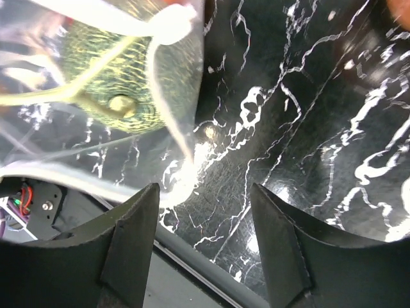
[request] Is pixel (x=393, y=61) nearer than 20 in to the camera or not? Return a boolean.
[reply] true
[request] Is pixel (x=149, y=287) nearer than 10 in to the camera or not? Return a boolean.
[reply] false
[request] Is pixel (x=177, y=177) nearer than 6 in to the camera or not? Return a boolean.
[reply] false
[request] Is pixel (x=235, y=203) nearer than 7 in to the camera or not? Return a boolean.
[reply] false
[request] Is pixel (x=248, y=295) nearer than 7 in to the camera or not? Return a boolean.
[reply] false
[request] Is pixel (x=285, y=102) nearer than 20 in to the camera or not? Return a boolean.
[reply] true
